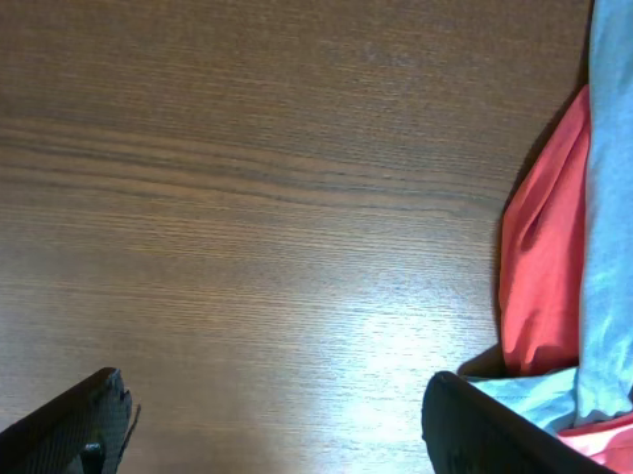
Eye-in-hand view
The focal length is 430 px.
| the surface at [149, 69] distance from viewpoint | 9.1 inches |
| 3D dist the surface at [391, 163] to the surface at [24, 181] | 8.7 inches |
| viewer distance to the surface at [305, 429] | 12.8 inches |
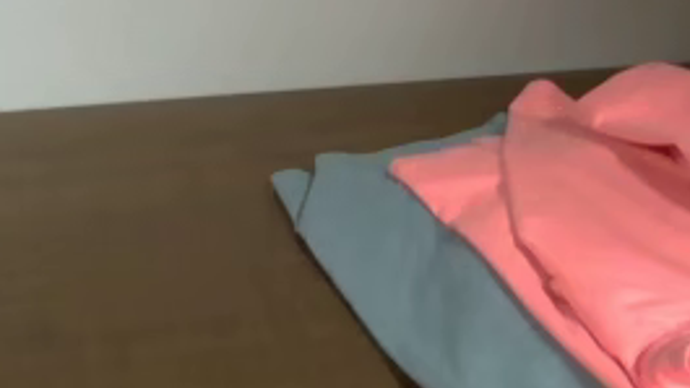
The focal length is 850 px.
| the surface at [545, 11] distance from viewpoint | 26.5 inches |
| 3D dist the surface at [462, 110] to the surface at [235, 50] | 6.7 inches |
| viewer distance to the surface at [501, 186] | 18.5 inches |
